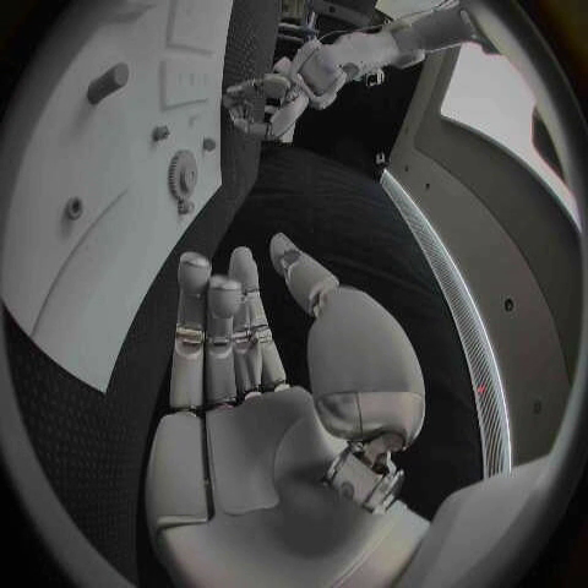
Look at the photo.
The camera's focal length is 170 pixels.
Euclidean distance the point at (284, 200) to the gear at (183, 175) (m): 1.355
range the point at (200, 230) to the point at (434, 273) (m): 1.953
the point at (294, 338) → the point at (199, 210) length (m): 0.581
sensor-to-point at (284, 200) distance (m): 1.410
